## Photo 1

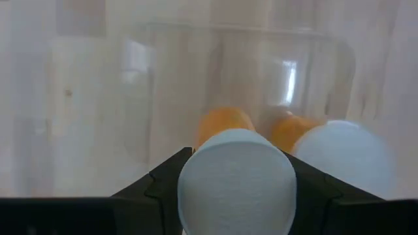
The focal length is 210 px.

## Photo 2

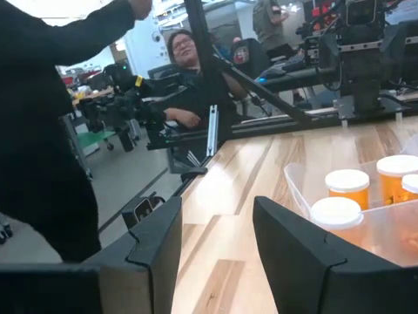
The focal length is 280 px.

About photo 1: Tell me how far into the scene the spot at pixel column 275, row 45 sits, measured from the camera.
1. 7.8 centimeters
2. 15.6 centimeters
2
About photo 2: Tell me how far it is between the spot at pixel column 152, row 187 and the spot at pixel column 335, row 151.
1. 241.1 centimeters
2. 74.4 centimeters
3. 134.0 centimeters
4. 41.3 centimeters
1
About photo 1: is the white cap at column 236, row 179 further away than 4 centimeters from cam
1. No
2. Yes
2
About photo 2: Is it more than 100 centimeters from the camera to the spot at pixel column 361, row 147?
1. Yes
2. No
2
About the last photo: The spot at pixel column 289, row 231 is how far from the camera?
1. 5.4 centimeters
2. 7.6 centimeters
2
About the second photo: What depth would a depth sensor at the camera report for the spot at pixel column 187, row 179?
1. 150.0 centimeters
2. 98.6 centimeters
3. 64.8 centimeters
3
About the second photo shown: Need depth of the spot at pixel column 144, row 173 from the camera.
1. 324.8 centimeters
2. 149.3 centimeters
1
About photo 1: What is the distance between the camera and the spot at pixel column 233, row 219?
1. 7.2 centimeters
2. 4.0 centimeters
1
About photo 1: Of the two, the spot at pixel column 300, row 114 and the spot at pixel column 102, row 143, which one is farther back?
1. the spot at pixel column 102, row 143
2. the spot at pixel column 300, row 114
1
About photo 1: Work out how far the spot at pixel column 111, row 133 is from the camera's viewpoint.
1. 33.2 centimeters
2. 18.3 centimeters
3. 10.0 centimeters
2
